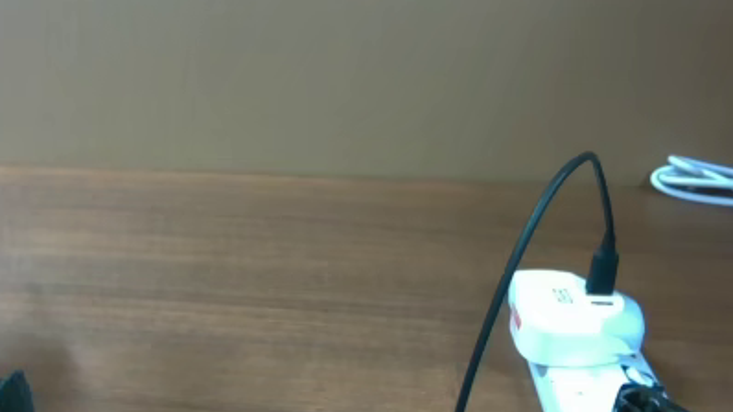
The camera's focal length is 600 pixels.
Please tell me the depth of the surface at (70, 171) as seen from the camera. Use inches. Answer: ~24.6 inches
Please report the distance between the lens and the surface at (420, 361). Use inches. Answer: ~15.2 inches
Identify the one closer to the camera: the surface at (83, 385) or the surface at (566, 142). Answer: The surface at (83, 385)
Tell me the distance from the viewpoint to the surface at (553, 54). Use inches. Answer: ~23.3 inches
Camera-to-surface at (210, 241) range (inches)? Answer: ~20.0 inches
